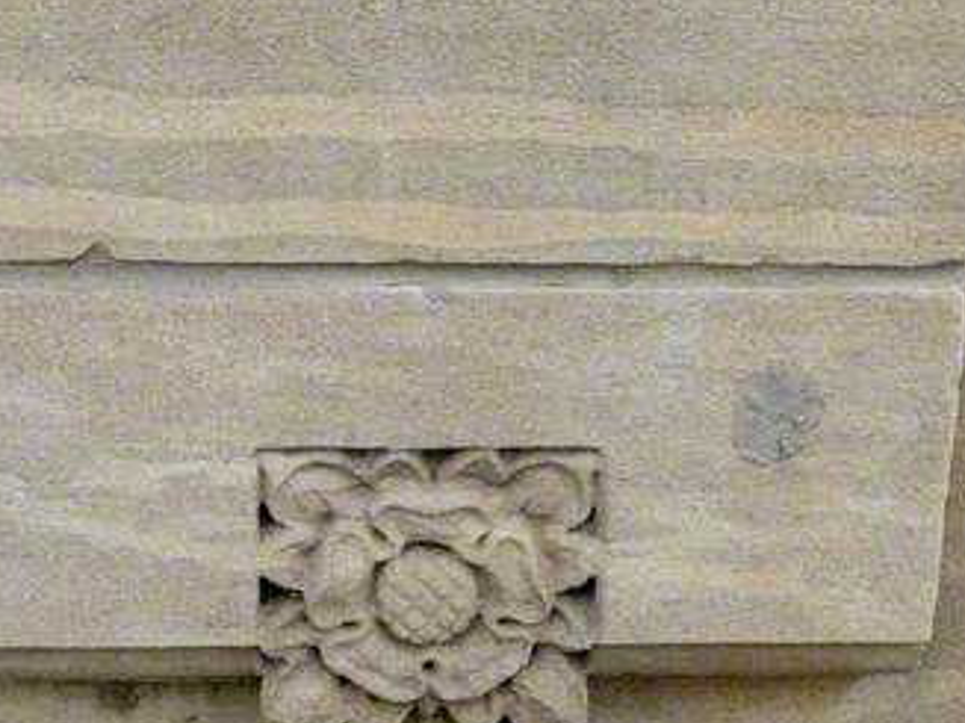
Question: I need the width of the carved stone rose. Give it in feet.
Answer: 0.6

